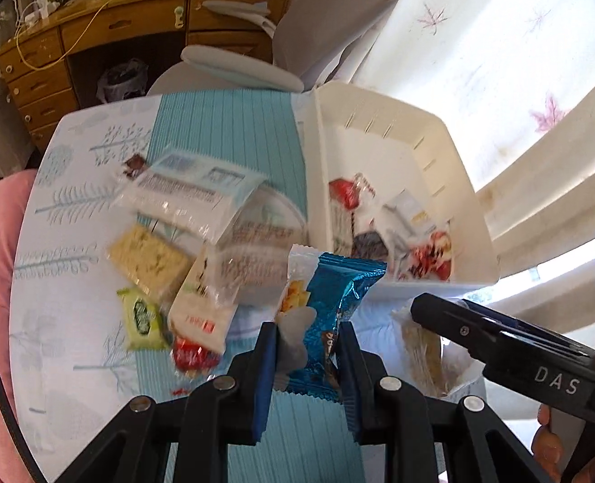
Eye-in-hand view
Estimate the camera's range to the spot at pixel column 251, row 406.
7 cm
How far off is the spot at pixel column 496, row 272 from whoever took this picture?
29 cm
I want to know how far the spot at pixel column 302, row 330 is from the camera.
11 cm
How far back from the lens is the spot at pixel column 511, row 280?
30 cm
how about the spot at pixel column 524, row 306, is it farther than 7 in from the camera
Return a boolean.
true
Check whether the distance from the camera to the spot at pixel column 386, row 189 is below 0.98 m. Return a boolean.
true
